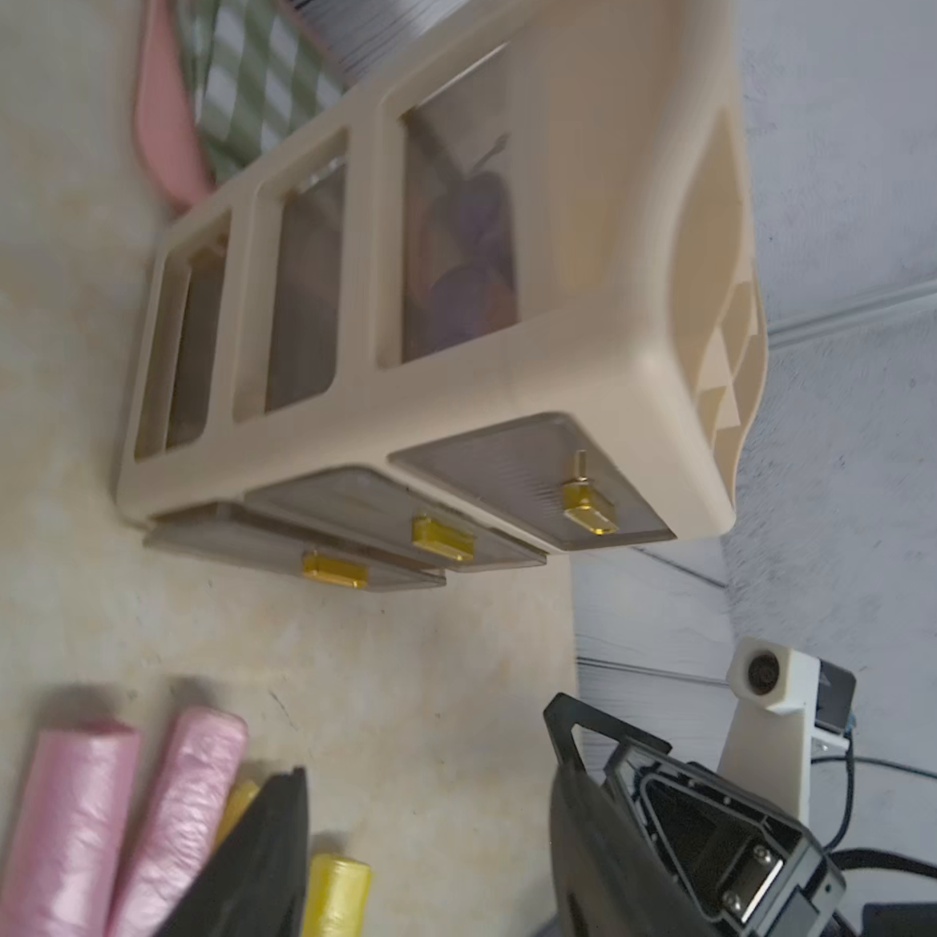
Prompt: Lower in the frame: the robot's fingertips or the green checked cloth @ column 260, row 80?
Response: The robot's fingertips.

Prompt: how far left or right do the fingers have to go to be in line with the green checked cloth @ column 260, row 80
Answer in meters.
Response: 0.107 m left.

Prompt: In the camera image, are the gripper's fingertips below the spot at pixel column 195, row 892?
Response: No.

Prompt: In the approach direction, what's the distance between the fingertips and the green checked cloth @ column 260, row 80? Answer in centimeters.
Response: Roughly 39.8 cm.

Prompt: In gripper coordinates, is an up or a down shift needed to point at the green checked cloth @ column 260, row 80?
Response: Up.

